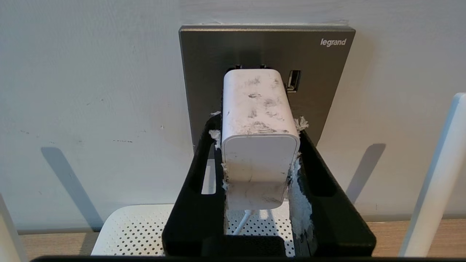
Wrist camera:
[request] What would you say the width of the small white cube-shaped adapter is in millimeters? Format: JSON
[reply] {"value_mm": 28}
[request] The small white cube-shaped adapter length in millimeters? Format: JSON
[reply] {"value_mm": 67}
